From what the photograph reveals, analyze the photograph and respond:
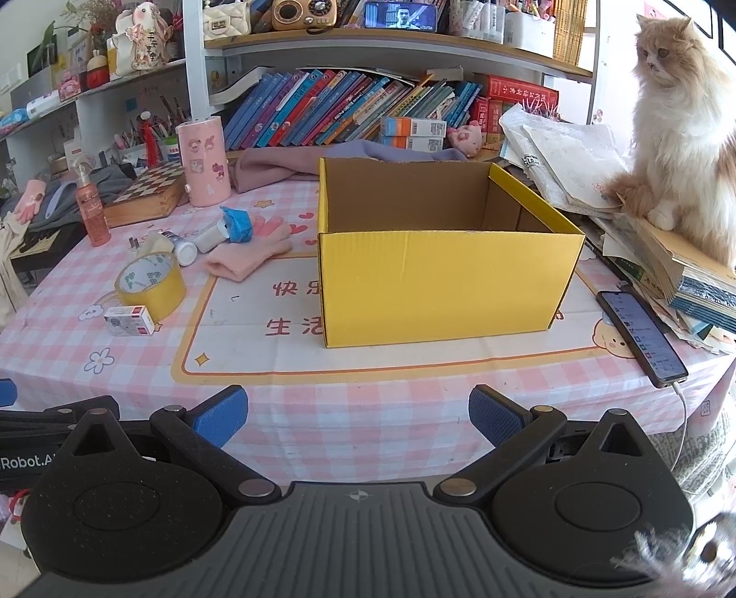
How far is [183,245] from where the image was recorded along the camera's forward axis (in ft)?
1.337

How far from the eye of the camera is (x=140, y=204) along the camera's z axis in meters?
0.525

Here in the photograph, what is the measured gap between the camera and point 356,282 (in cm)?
26.8

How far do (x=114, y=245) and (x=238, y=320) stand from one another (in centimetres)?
34.9

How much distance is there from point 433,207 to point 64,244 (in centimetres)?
68.5

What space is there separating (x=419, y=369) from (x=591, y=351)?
200 mm

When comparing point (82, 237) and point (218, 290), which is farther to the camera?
point (82, 237)

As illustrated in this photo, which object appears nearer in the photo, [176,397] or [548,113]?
[176,397]

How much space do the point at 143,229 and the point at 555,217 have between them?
629 millimetres

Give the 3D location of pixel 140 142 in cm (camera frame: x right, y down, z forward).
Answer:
(-62.2, -47.3, 76.4)

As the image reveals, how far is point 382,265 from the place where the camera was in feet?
0.854

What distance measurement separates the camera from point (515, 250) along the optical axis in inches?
10.46

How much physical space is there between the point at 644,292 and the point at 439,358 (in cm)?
36.4

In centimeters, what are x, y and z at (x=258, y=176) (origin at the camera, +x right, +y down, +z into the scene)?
(-19.6, -25.9, 63.5)

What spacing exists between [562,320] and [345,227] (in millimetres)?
315

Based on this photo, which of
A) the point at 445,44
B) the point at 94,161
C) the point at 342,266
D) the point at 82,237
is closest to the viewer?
the point at 342,266

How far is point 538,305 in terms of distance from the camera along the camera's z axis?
1.011 feet

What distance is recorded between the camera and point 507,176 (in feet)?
1.267

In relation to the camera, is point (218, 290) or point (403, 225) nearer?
point (218, 290)

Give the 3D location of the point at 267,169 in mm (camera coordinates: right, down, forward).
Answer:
(-182, -280, 651)

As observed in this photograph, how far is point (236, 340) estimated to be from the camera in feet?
1.051

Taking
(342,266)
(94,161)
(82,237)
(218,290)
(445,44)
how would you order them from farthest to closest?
(94,161), (445,44), (82,237), (218,290), (342,266)

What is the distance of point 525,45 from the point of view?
0.519 meters
